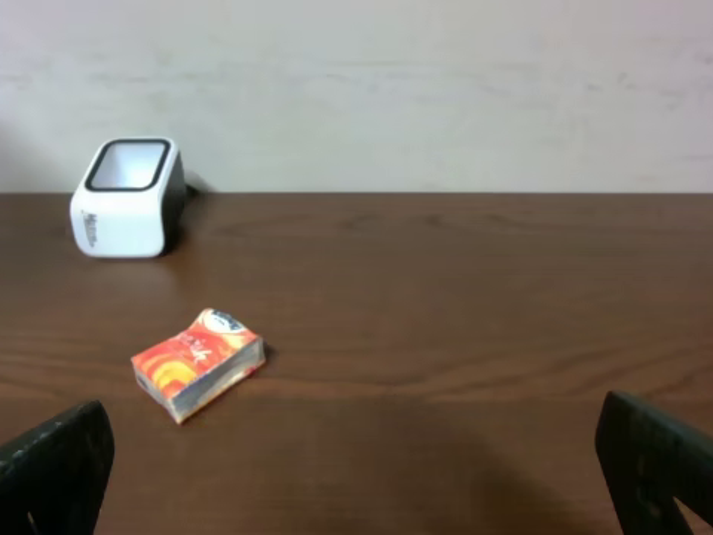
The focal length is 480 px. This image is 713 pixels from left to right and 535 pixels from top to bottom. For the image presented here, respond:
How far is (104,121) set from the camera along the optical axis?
55.1 centimetres

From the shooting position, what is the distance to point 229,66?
0.522 m

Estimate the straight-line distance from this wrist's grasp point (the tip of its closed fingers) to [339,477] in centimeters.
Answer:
18.9

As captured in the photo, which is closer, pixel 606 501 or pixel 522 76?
pixel 606 501

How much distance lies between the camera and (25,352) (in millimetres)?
348

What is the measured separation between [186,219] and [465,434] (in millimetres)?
385

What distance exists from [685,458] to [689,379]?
316mm

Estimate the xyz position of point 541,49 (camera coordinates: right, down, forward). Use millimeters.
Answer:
(198, -233, 517)

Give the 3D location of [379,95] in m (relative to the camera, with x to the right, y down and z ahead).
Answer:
(0.025, -0.193, 0.540)

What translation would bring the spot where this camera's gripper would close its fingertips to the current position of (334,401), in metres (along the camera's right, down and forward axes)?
(-0.012, 0.052, 0.216)

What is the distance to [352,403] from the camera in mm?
311

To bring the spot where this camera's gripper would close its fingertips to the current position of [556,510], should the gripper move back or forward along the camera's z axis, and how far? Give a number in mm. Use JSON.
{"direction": "forward", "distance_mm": 155}

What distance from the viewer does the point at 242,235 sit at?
1.653 feet

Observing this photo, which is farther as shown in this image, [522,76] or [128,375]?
[522,76]

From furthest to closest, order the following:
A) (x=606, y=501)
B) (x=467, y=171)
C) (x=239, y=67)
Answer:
(x=467, y=171) > (x=239, y=67) > (x=606, y=501)

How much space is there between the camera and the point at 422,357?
347 mm

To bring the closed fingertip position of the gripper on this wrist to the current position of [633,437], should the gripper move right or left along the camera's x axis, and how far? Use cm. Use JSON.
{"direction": "right", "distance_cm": 5.1}

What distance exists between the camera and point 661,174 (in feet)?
1.936

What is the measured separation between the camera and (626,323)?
38.2 centimetres

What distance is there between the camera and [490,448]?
28.2cm

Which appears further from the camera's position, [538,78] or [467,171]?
[467,171]

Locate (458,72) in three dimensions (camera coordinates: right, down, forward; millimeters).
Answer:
(111, -214, 528)

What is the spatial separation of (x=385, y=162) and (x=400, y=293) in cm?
22.3

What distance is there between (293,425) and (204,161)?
0.390 metres

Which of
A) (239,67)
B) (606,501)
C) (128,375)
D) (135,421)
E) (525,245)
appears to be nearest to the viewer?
(606,501)

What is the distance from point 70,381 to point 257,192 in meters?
0.332

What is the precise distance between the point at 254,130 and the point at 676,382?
472mm
